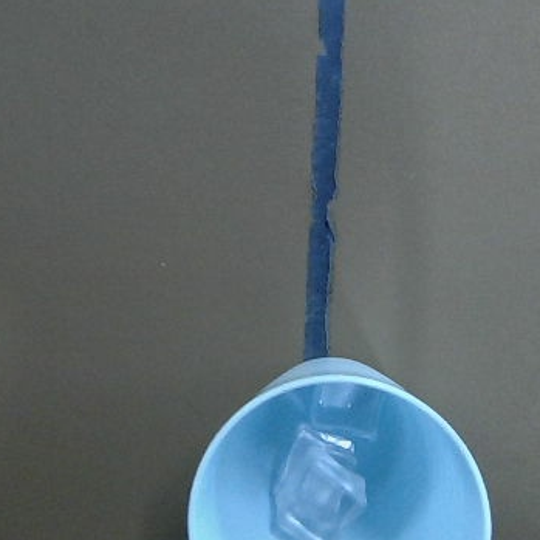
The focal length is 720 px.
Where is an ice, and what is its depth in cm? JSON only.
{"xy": [319, 491], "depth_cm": 25.3}
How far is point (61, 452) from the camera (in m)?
0.268
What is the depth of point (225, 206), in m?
0.264
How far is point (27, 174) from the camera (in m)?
0.268
